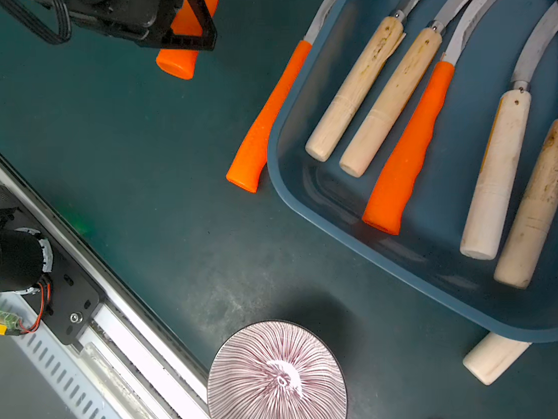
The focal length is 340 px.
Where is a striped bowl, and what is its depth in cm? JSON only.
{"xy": [275, 399], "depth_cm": 30.7}
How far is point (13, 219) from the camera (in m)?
0.394
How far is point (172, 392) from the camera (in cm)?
35.6
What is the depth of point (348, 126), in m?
0.322
